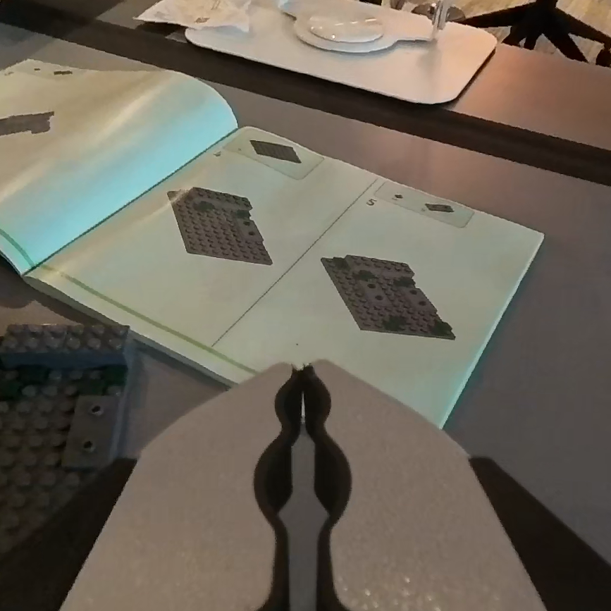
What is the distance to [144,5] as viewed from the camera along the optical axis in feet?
1.829

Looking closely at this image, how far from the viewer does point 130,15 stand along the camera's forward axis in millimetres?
538

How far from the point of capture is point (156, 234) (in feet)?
0.976

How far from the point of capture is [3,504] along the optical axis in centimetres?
18.3

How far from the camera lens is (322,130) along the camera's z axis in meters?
0.399

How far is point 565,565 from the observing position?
71 millimetres

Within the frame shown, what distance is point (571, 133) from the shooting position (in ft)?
1.356
